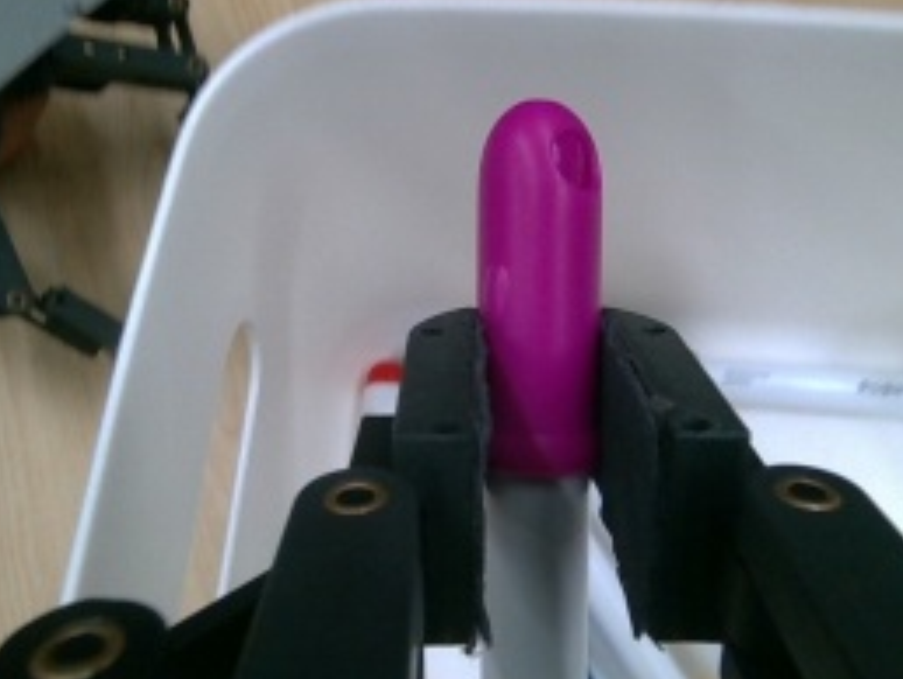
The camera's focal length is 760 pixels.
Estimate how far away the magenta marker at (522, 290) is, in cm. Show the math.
Real span ≈ 1.5 cm
Opposite edges: (481, 290), (596, 290)
Span in the image = 596 - 481 = 115 px
Distance from the camera = focal length × real span / span in the image = 760 × 1.5 / 115 = 9.9 cm
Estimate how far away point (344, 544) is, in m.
0.062
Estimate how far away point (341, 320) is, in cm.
23.1
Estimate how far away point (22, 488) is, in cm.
24.7
